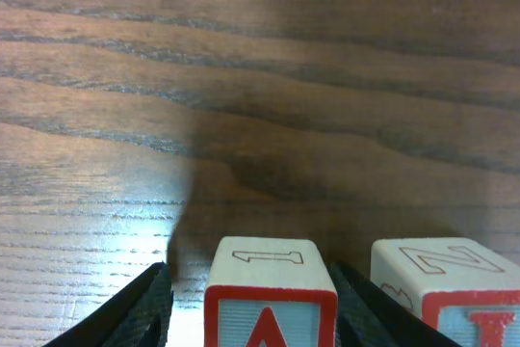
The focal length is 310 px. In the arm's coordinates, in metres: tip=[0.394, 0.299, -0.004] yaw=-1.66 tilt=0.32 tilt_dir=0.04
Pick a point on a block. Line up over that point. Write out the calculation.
Block: pixel (271, 290)
Going straight down, the gripper lands at: (244, 286)
Error right in the picture ≈ 0.007 m
Error up in the picture ≈ 0.011 m
Picture right, in the arm's axes = (cos(yaw), sin(yaw)) = (cos(-1.66), sin(-1.66)) = (-0.089, -0.996)
Picture up, in the arm's axes = (-sin(yaw), cos(yaw)) = (0.996, -0.089)
Move = error right · picture right + error up · picture up = 0.007 · (-0.089, -0.996) + 0.011 · (0.996, -0.089) = (0.010, -0.008) m
New position = tip + move = (0.394, 0.299) + (0.010, -0.008) = (0.404, 0.291) m
Length of the move = √(0.010² + (-0.008)²) = 0.013 m
Lined up before moving (within 0.02 m)? 0.013 < 0.02, so yes
